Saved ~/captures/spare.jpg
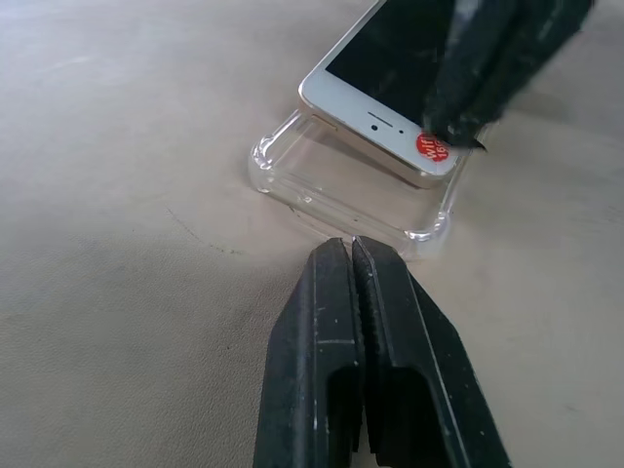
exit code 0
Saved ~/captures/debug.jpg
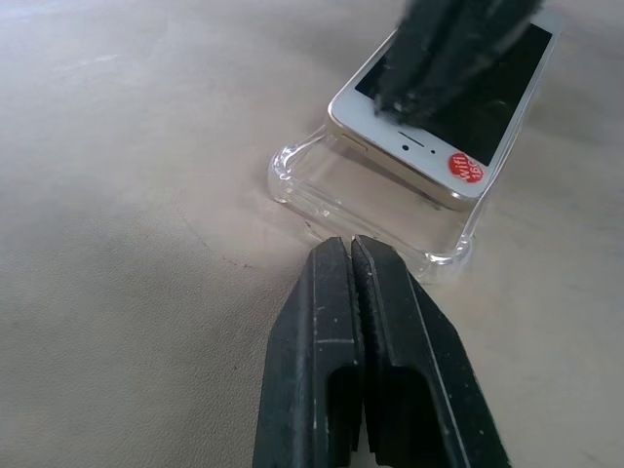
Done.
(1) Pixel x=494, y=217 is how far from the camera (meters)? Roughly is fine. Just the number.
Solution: 0.12
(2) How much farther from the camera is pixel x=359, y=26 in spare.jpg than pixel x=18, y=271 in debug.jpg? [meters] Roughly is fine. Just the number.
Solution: 0.04
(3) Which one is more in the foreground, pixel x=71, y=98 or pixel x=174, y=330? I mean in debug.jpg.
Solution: pixel x=174, y=330
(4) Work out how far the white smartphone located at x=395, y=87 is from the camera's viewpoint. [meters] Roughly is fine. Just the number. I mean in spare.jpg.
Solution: 0.12
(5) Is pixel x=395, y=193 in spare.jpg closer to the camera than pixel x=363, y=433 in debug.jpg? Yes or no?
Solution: No.
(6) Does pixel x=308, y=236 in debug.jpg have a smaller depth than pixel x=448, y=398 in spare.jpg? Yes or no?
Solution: No.
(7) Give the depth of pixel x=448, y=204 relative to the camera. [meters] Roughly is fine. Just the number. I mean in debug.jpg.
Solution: 0.11
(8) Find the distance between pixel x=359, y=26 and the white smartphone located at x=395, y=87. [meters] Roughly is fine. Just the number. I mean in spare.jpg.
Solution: 0.03
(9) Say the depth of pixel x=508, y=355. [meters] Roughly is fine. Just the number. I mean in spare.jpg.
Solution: 0.09
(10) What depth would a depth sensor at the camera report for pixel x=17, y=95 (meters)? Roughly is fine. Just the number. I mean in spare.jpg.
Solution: 0.12
